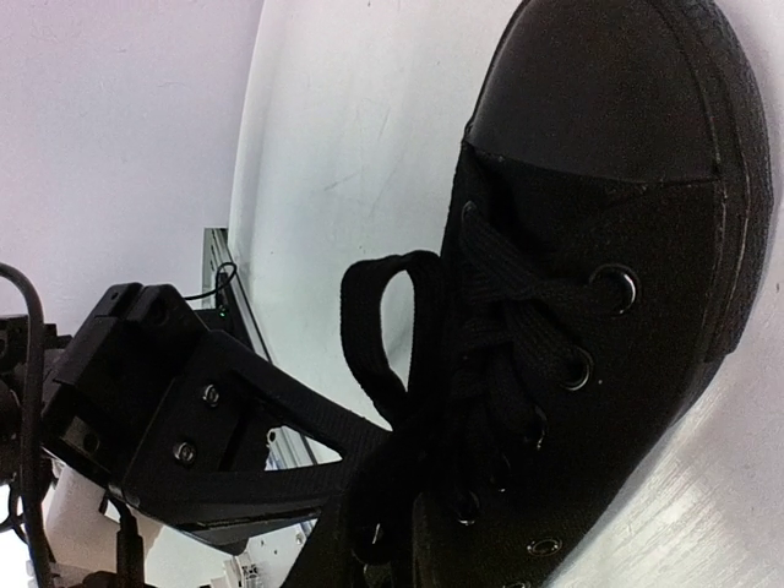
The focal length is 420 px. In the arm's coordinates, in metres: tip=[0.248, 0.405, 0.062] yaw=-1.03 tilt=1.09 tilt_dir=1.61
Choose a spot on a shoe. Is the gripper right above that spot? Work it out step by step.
Shoe: pixel (583, 300)
Where the gripper would land: (392, 505)
Offset right in the picture ≈ 0.038 m
Offset up in the picture ≈ 0.050 m
Picture right, in the arm's axes = (cos(yaw), sin(yaw)) = (cos(-1.03), sin(-1.03)) = (0.515, -0.857)
Picture up, in the arm's axes = (-sin(yaw), cos(yaw)) = (0.857, 0.515)
Move = offset right × picture right + offset up × picture up = 0.038 × (0.515, -0.857) + 0.050 × (0.857, 0.515) = (0.062, -0.007) m
New position = tip + move = (0.248, 0.405) + (0.062, -0.007) = (0.310, 0.398) m
Length of the move = √(0.062² + (-0.007)²) = 0.062 m
Lined up (within 0.02 m)? 0.062 ≥ 0.02, so no
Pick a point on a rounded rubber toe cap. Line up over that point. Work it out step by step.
Rounded rubber toe cap: pixel (592, 88)
Where the gripper would land: (392, 505)
Offset right in the picture ≈ 0.041 m
Offset up in the picture ≈ 0.090 m
Picture right, in the arm's axes = (cos(yaw), sin(yaw)) = (cos(-1.03), sin(-1.03)) = (0.515, -0.857)
Picture up, in the arm's axes = (-sin(yaw), cos(yaw)) = (0.857, 0.515)
Move = offset right × picture right + offset up × picture up = 0.041 × (0.515, -0.857) + 0.090 × (0.857, 0.515) = (0.098, 0.011) m
New position = tip + move = (0.248, 0.405) + (0.098, 0.011) = (0.346, 0.416) m
Length of the move = √(0.098² + 0.011²) = 0.099 m
Lined up to begin with (within 0.02 m)? 0.099 ≥ 0.02, so no
